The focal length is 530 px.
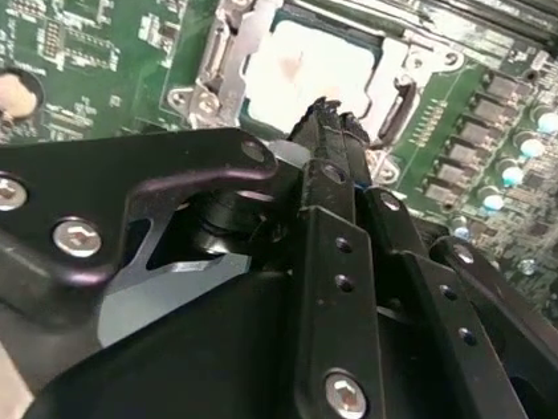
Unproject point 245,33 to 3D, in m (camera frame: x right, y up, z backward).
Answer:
(-0.012, 0.065, -0.190)

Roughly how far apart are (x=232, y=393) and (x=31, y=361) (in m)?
0.024

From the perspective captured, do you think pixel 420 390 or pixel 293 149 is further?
pixel 293 149

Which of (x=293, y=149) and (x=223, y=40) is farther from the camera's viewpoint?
(x=223, y=40)

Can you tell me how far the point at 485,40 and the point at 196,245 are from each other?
5.56 inches

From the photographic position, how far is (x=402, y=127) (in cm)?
21.0

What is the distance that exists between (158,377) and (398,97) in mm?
162

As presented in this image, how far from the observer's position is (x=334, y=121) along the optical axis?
6.04 inches

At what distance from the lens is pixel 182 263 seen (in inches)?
4.17

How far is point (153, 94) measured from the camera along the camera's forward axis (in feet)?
0.708

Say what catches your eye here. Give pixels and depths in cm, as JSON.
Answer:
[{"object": "cpu cover", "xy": [248, 24], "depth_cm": 18.8}]

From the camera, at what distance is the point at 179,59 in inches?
8.09

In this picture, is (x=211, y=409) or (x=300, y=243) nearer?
(x=211, y=409)

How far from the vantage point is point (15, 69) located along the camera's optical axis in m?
0.214

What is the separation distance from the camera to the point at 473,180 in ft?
0.731

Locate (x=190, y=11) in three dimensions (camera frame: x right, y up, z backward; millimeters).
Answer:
(-34, 75, -194)

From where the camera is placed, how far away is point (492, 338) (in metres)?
0.103
